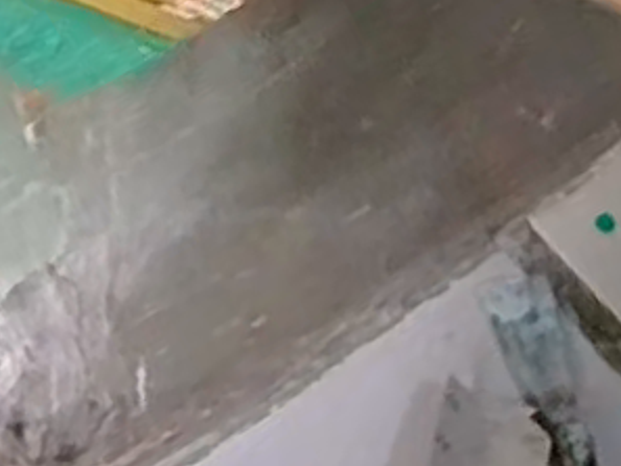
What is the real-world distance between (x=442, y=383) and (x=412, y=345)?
0.04 meters

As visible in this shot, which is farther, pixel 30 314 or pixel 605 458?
pixel 605 458

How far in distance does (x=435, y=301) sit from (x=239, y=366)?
189mm

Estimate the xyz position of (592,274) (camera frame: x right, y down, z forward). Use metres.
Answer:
(0.192, 0.029, 0.818)

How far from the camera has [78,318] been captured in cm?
48.5

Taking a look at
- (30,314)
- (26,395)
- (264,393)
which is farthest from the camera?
(264,393)

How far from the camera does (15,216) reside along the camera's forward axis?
0.38m

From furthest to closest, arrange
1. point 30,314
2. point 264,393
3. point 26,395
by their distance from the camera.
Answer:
point 264,393 → point 26,395 → point 30,314

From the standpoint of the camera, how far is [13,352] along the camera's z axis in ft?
1.54

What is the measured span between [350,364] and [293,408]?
0.169 feet

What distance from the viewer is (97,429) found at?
604mm

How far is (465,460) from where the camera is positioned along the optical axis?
2.407ft

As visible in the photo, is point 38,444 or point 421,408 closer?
point 38,444

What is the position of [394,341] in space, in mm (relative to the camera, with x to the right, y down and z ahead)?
(55, 72, 784)

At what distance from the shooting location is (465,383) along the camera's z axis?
764mm

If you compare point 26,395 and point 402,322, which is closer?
point 26,395

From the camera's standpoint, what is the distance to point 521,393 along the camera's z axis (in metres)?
0.76

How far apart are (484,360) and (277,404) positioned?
14.1 centimetres

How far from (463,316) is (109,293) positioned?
37.3 centimetres

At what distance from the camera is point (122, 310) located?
50.6cm

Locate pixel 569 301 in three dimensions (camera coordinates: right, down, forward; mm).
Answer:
(177, 48, 821)

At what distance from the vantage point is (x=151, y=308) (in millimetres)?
524

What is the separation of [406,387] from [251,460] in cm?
11.2
